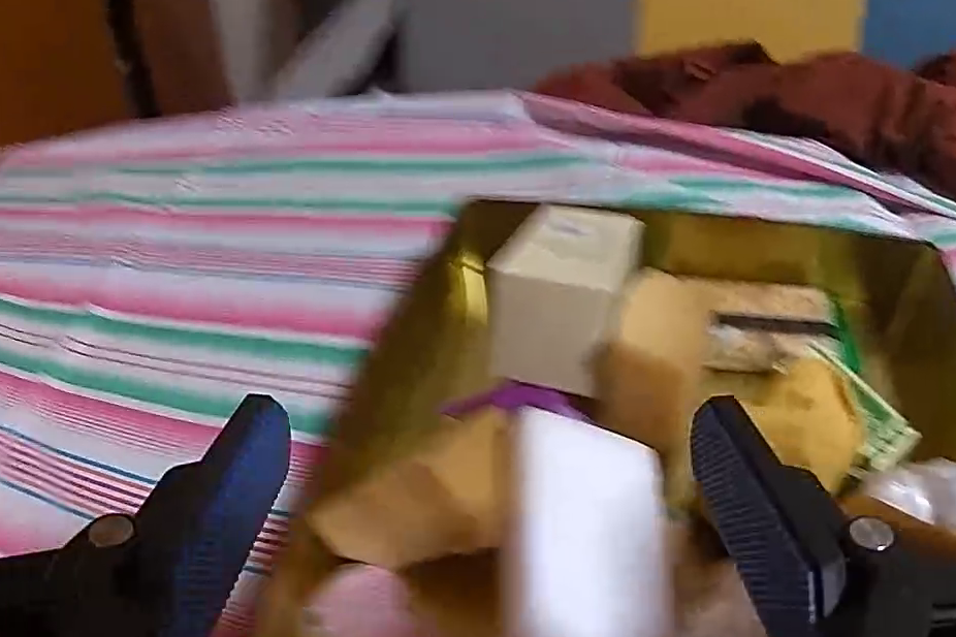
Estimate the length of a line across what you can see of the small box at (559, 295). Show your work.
True size ~ 5.3 cm
Endpoints: (487, 279), (616, 308)
Size in pixels = sqrt((616 - 487)**2 + (308 - 279)**2) = 132 px
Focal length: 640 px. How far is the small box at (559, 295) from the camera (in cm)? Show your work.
Distance = focal length * true size / size in pixels = 640 * 5.3 / 132 = 25.7 cm
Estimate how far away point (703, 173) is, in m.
0.437
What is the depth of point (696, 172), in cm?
43.8
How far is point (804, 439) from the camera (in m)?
0.205
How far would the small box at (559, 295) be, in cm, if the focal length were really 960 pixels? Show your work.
Distance = focal length * true size / size in pixels = 960 * 5.3 / 132 = 38.5 cm
